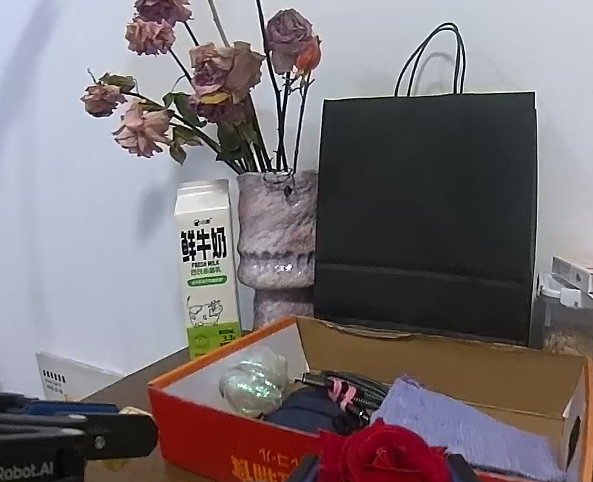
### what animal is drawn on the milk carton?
a cow

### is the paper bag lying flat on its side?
no, it's standing upright

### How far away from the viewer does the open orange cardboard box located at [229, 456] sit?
~317 mm

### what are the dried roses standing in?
a textured vase

